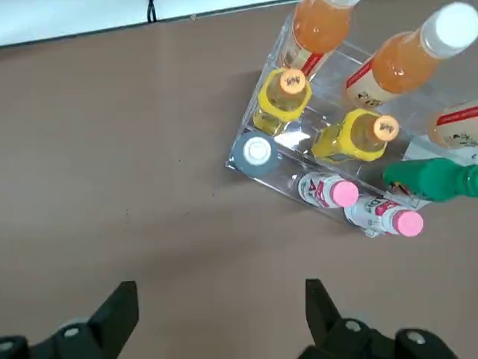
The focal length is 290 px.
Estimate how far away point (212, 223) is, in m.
0.628
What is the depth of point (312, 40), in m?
0.317
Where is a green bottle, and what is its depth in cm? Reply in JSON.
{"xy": [437, 179], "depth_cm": 40.0}
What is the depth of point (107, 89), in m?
0.622
